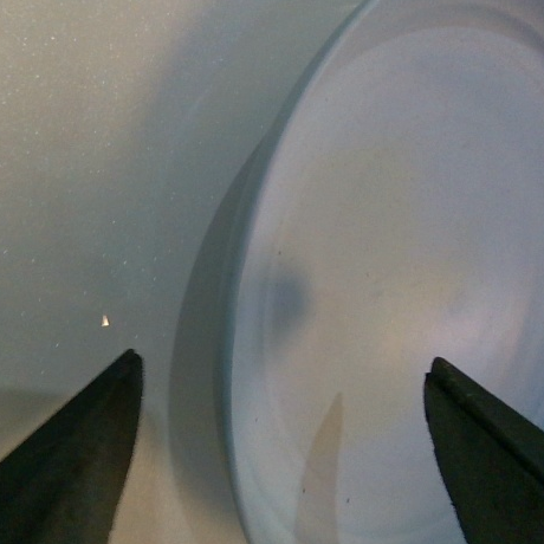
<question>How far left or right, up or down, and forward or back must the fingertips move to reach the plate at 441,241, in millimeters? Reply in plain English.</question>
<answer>Relative to the gripper's fingertips, the plate at 441,241 is positioned 54 millimetres right, 4 millimetres up and 53 millimetres forward.</answer>
